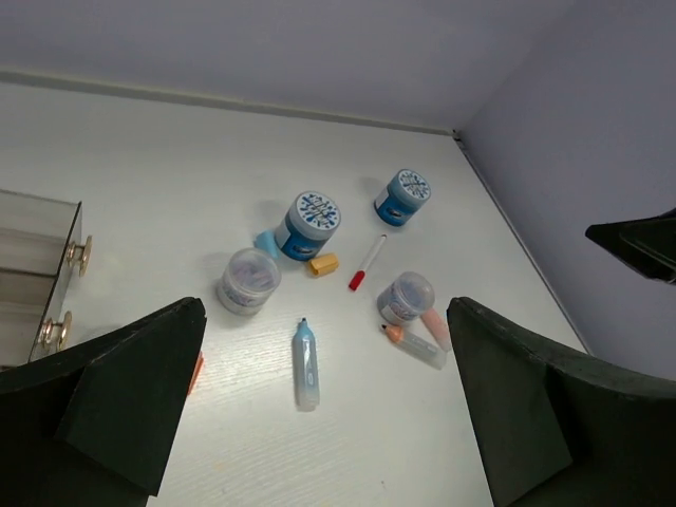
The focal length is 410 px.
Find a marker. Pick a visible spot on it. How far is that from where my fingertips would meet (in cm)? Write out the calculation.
Where the fingertips would meet: pixel (324, 304), depth ~ 14.9 cm
Marker: pixel (306, 379), depth ~ 45.1 cm
Ahead = object depth - fingertip depth = 45.1 - 14.9 = 30.2 cm
Right of the fingertips ~ -3.1 cm
Down from the fingertips ~ 11.5 cm
Total distance = sqrt(ahead**2 + right**2 + down**2) = sqrt(30.2**2 + (-3.1)**2 + 11.5**2) = 32.5 cm
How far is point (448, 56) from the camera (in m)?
0.790
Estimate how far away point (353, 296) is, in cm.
55.8
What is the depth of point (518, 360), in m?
0.093
